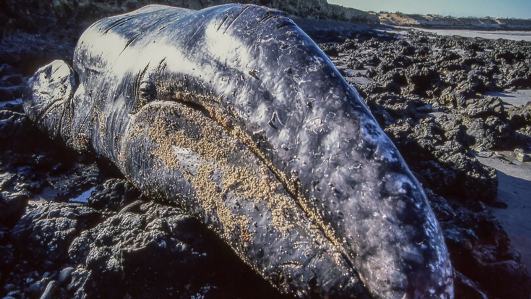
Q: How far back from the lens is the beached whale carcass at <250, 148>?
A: roughly 2.85 meters
